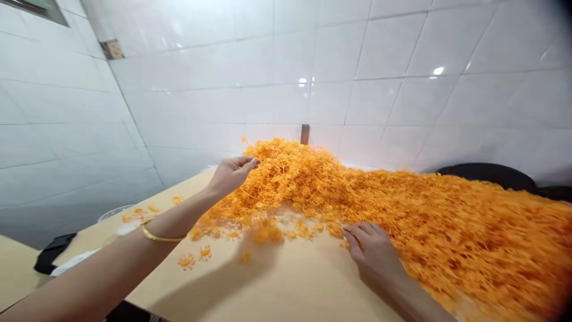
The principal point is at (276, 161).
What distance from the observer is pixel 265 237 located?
0.997 feet

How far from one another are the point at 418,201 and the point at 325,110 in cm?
49.1

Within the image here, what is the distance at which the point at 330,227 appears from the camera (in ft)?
1.157

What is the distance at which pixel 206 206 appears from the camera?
0.694 feet

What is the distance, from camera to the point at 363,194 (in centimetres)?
44.9

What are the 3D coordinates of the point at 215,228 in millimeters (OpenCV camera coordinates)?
(-150, 220, 346)

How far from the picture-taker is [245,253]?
28.9cm

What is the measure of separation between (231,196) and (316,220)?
0.805 ft

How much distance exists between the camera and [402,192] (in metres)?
0.418

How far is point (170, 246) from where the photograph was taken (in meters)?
0.191

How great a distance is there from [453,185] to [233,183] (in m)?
0.585

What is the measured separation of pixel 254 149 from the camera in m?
0.513

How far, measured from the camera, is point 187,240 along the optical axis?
1.046 feet

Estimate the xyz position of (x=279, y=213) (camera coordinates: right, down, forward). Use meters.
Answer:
(0.009, 0.199, 0.407)

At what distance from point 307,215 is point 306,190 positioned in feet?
0.302

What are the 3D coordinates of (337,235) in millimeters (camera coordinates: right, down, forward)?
(147, 233, 335)

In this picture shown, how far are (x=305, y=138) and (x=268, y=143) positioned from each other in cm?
21.2

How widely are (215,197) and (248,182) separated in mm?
230
